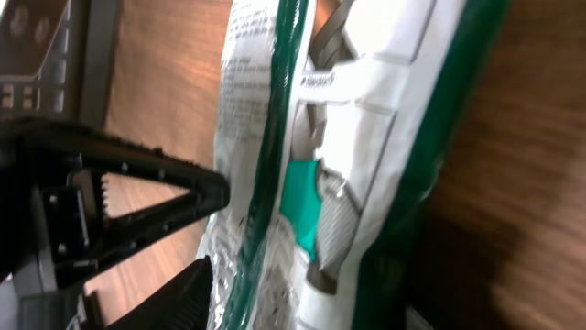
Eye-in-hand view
1. How far away does the point at (238, 258) sit from the point where this was shot?
about 5.3 inches
2. How far is the point at (233, 226) from me, looking through this camera?
about 5.6 inches
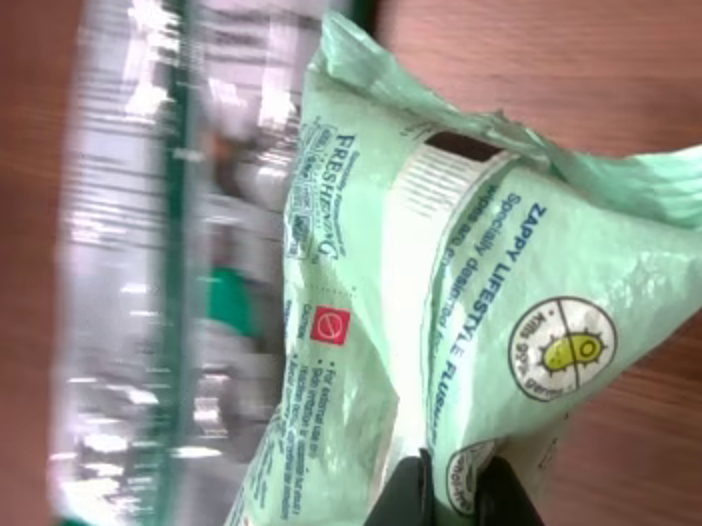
3. How far away does the point at (231, 65) sit from the point where this was shot?
about 8.9 inches
4. How far is the point at (237, 247) from me, looking through this camera?
about 9.1 inches
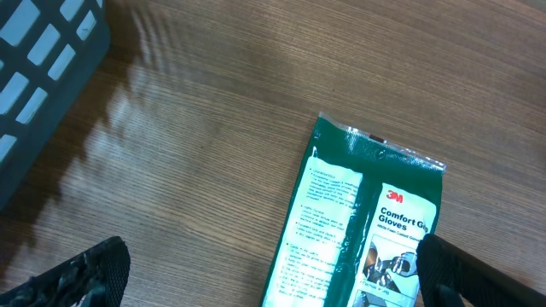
5. How far away does the point at (16, 180) sit from the point where this was shot?
about 8.6 inches
6. How far is the point at (276, 190) from me, looking through this camera?
about 9.9 inches
